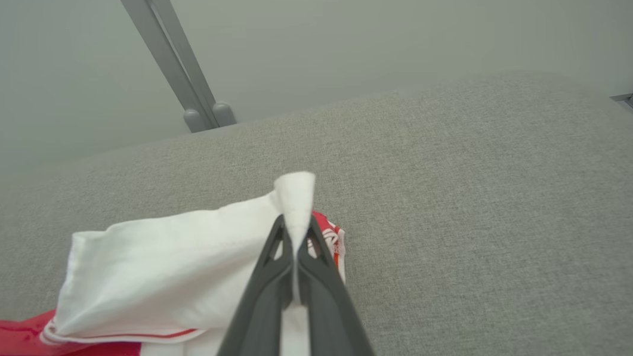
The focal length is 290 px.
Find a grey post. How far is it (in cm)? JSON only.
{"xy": [172, 56], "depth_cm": 55.8}
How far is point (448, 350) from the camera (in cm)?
16.7
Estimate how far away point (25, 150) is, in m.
0.724
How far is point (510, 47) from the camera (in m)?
0.550
